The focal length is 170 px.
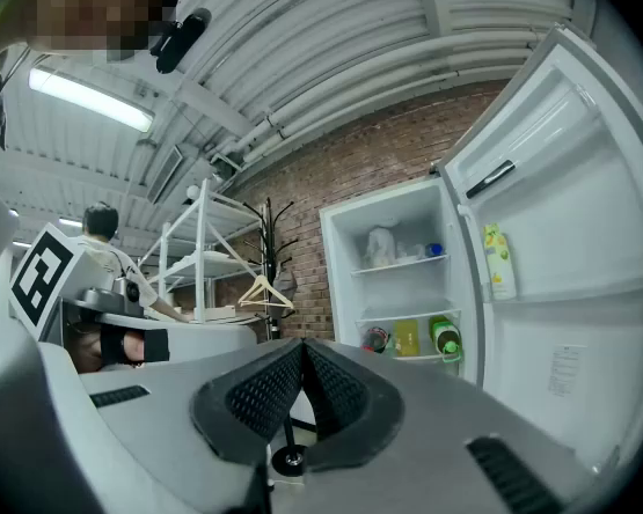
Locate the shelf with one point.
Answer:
[409, 359]

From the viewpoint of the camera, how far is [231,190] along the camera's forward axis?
2.002 meters

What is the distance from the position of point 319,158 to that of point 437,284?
1345 mm

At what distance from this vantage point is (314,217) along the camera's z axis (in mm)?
1383

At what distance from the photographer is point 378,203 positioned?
61.9 cm

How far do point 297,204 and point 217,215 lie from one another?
70.3cm

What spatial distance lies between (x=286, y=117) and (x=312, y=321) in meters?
1.633

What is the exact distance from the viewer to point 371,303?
3.232ft

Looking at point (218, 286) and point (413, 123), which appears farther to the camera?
point (218, 286)

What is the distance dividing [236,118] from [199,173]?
751 millimetres

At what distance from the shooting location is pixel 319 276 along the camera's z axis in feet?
4.290

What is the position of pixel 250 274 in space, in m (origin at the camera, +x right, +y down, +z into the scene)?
(-0.682, 0.180, 1.614)

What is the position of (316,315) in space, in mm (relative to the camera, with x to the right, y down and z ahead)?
(-31, 437, 1281)

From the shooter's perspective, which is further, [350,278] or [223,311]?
[223,311]

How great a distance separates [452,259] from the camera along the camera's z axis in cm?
58.5

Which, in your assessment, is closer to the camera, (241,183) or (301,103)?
(301,103)

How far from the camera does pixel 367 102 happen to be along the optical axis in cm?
110.2

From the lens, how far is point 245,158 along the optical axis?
1532 millimetres
